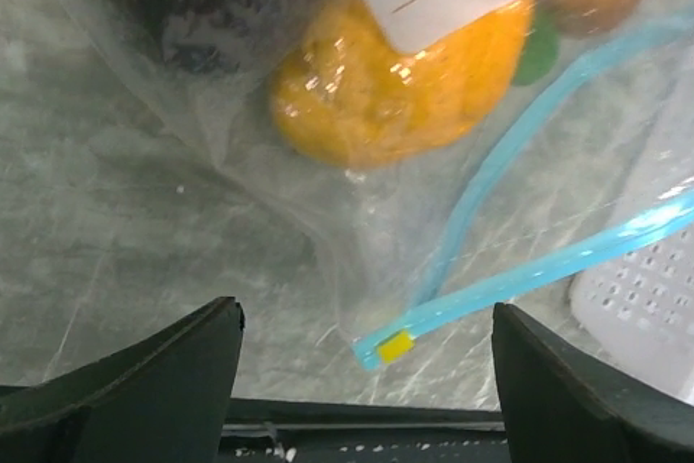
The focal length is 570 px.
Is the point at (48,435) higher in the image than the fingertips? no
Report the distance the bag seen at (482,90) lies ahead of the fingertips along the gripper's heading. 6.6 cm
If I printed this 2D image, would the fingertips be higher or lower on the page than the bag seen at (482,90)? lower
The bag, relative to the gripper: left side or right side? right
